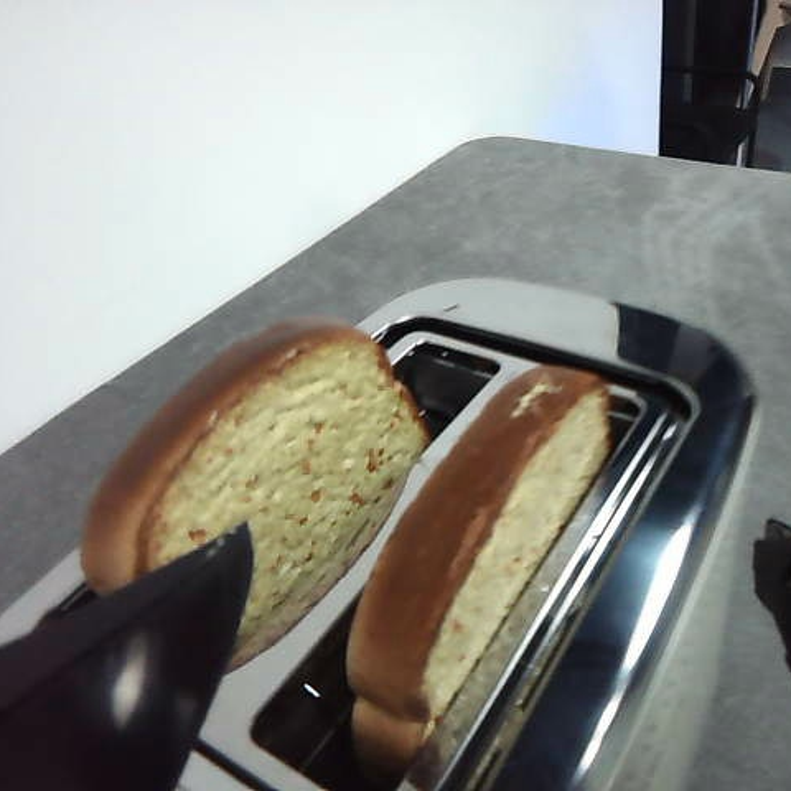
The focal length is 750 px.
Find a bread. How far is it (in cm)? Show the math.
Location: (295, 435)
Endpoints: (164, 407), (350, 562)
Apparent size = sqrt((350 - 164)^2 + (562 - 407)^2) = 242 px
Real size ≈ 6.4 cm
Depth = focal length * real size / apparent size = 750 * 6.4 / 242 = 19.8 cm
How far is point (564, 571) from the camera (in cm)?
18.9
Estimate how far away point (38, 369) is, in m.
0.553
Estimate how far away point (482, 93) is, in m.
0.956
